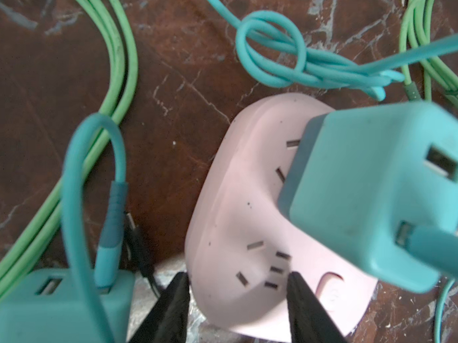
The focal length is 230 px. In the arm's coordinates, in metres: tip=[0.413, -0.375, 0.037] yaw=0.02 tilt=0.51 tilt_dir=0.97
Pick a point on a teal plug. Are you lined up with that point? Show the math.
Teal plug: pixel (385, 167)
Where the gripper would land: (236, 287)
Error right in the picture ≈ 0.019 m
Error up in the picture ≈ 0.051 m
Picture right, in the arm's axes = (cos(yaw), sin(yaw)) = (cos(0.02), sin(0.02)) = (1.000, 0.020)
Picture up, in the arm's axes = (-sin(yaw), cos(yaw)) = (-0.020, 1.000)
Move = error right × picture right + error up × picture up = 0.019 × (1.000, 0.020) + 0.051 × (-0.020, 1.000) = (0.018, 0.051) m
Target = tip + move = (0.413, -0.375) + (0.018, 0.051) = (0.431, -0.324) m
Length of the move = √(0.018² + 0.051²) = 0.054 m
Lined up (within 0.02 m)? 0.054 ≥ 0.02, so no
